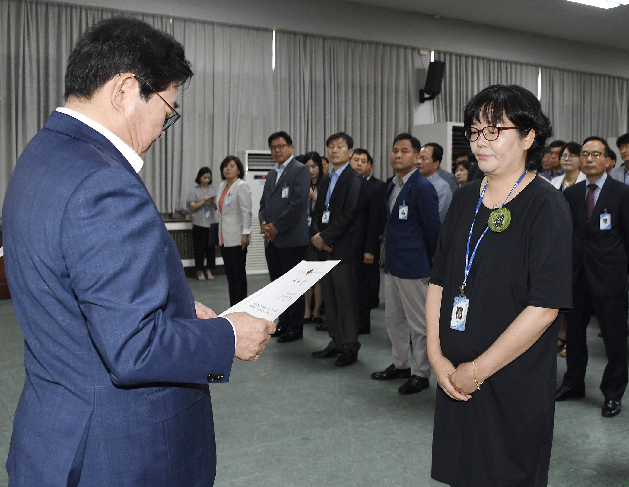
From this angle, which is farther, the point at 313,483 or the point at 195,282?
the point at 195,282

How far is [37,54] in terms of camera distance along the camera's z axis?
659 centimetres

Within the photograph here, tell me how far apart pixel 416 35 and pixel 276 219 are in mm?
5813

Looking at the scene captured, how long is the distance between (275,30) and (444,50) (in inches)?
121

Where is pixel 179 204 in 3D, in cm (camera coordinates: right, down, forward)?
(-192, -56, 754)

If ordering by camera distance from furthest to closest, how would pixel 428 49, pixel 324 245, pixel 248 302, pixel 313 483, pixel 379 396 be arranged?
1. pixel 428 49
2. pixel 324 245
3. pixel 379 396
4. pixel 313 483
5. pixel 248 302

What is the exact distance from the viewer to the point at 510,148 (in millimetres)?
1455

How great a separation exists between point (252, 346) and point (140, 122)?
47 cm

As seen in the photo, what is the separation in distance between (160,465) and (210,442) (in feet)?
0.54

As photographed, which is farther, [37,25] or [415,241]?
[37,25]

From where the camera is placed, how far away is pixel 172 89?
1.03 meters

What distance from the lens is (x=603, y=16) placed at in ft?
28.0

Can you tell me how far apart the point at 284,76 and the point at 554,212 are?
7170 mm

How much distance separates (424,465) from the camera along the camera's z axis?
2396 mm

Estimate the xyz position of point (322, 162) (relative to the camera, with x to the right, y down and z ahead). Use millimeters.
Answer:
(99, -942, 6180)

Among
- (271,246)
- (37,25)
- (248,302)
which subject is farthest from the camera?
(37,25)

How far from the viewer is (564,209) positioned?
137 cm

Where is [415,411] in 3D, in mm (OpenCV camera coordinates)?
(575, 949, 3004)

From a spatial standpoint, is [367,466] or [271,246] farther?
[271,246]

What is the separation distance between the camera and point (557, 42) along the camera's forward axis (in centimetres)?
1010

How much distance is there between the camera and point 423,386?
332 cm

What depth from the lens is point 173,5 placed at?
23.5 ft

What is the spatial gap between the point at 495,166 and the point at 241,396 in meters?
2.33
